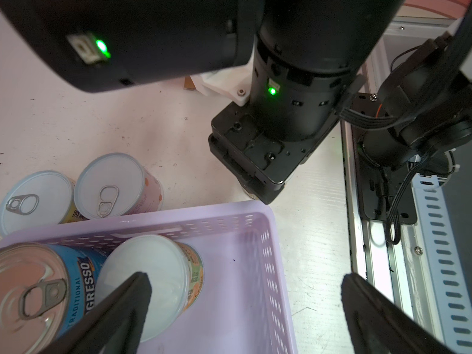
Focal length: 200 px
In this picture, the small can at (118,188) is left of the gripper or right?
left
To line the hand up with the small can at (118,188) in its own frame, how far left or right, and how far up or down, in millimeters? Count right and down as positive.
[-139, +30]
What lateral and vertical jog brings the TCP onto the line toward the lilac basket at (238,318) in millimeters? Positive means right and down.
[-7, +157]
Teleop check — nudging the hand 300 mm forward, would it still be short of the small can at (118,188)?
Nope.
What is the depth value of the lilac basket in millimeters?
230
